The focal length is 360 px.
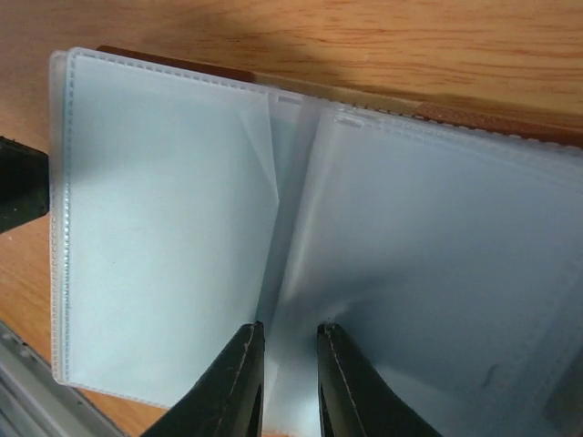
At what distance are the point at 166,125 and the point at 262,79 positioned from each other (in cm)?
3.2

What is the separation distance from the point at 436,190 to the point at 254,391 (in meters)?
0.060

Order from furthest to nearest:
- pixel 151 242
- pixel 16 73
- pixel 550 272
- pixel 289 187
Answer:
pixel 16 73
pixel 151 242
pixel 289 187
pixel 550 272

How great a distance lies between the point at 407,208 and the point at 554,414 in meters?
0.050

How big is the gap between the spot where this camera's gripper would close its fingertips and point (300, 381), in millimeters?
15

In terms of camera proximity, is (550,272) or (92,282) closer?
(550,272)

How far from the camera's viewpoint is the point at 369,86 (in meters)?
0.083

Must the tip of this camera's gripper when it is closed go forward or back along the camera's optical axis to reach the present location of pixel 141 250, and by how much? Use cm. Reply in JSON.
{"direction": "forward", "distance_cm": 2.3}

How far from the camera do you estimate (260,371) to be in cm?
8.3

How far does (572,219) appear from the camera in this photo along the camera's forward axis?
2.52 inches

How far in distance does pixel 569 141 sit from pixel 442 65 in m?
0.028

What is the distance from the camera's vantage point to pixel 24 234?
20.0cm

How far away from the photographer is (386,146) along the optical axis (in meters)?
0.077

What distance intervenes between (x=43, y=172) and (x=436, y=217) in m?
0.094

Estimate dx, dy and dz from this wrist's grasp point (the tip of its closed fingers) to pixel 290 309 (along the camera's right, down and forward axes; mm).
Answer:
(0, -9, 1)

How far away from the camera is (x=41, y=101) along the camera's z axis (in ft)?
0.550

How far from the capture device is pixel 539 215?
2.60 inches

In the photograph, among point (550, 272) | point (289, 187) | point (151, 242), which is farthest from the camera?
point (151, 242)

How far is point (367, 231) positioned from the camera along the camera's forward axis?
3.21 inches

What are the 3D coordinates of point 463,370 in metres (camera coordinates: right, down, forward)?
(0.038, 0.034, 0.078)

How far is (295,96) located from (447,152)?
0.038 meters

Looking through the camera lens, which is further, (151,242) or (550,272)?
(151,242)

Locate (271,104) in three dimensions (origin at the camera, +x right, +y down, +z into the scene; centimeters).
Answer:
(-0.4, -2.8, 9.0)

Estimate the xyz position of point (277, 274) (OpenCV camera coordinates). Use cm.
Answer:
(-0.3, 1.6, 9.7)

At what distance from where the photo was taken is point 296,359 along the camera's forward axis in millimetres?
100

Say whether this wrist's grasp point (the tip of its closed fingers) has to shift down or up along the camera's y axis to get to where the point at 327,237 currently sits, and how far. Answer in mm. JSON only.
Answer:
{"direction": "up", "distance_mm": 29}

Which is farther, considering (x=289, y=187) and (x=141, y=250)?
(x=141, y=250)
